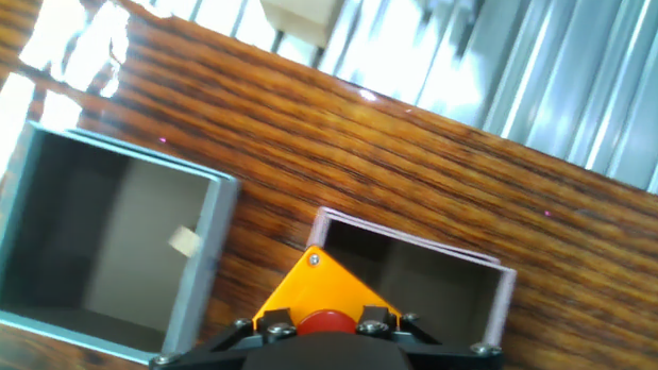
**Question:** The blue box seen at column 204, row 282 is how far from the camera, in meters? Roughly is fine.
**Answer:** 0.42 m.

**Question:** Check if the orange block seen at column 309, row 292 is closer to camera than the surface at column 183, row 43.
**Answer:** Yes.

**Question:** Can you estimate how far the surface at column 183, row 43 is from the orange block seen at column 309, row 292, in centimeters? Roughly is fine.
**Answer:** 34 cm.

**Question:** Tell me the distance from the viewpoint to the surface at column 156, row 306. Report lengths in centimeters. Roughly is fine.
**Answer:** 43 cm.

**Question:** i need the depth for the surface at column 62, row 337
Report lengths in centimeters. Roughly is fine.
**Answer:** 36 cm.

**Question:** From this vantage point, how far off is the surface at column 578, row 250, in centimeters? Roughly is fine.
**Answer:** 43 cm.

